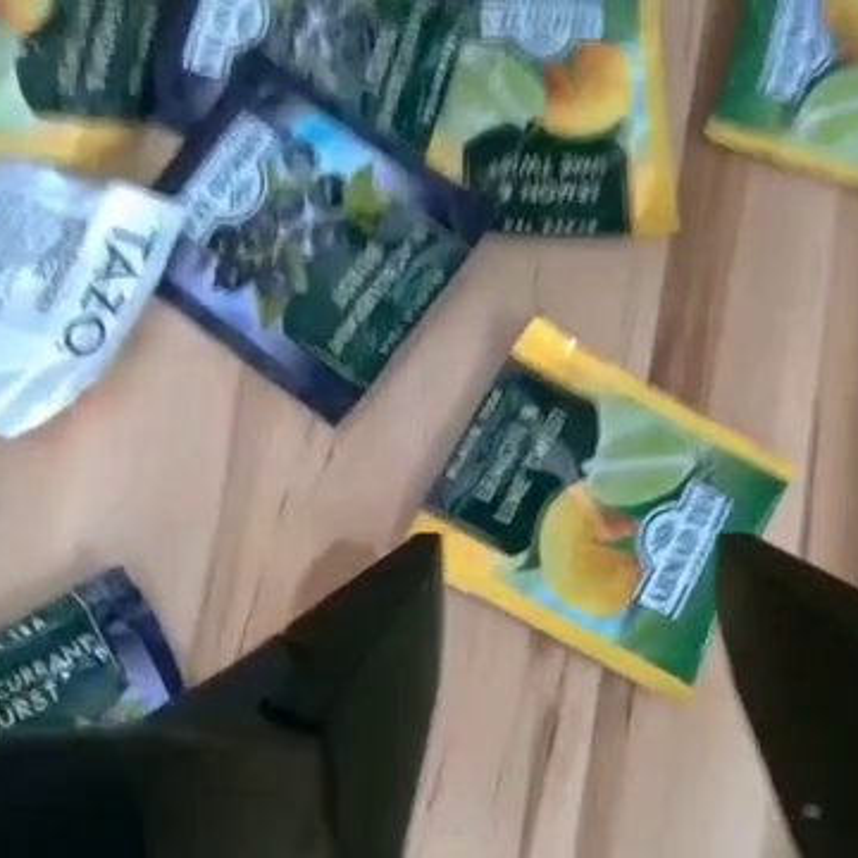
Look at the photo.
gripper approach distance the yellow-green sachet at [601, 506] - 7 centimeters.
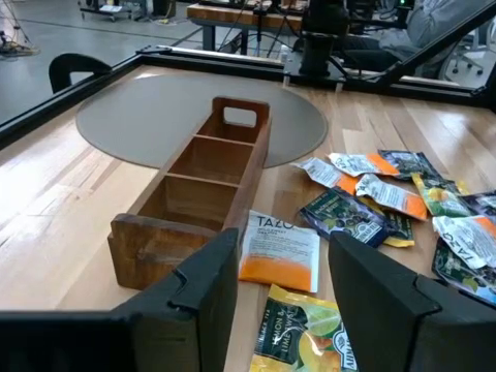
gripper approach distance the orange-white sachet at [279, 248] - 17 centimeters.
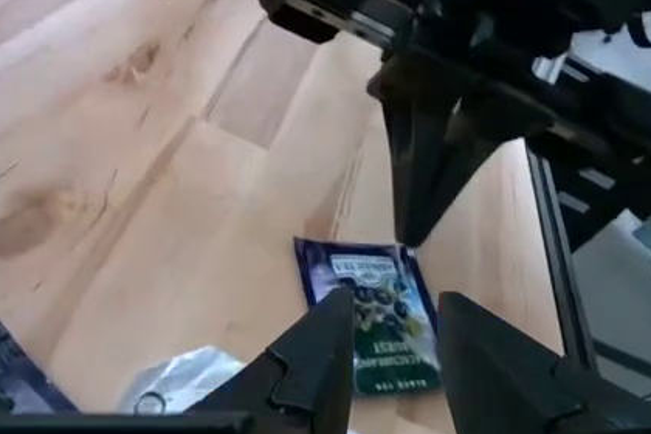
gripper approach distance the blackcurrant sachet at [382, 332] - 9 centimeters.
